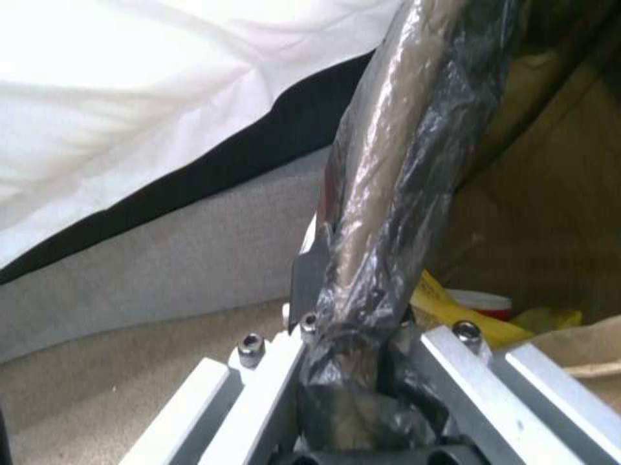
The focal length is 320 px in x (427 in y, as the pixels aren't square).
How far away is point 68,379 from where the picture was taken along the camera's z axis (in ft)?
1.749

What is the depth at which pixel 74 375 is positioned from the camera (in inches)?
21.02

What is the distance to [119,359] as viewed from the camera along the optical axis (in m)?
0.542

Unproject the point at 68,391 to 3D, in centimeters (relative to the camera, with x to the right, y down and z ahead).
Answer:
(-40.1, 19.4, 51.9)

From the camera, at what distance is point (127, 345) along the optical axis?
56.2cm

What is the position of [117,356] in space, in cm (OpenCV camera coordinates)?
(-33.6, 15.8, 54.8)

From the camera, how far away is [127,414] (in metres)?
0.477

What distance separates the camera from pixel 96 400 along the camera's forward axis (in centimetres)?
50.0

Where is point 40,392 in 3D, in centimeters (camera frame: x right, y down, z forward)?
(-45.8, 20.0, 53.3)

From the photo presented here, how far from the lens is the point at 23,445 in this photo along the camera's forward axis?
0.486 metres

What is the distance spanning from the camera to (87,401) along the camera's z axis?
1.644 feet

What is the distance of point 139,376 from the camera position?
511 mm
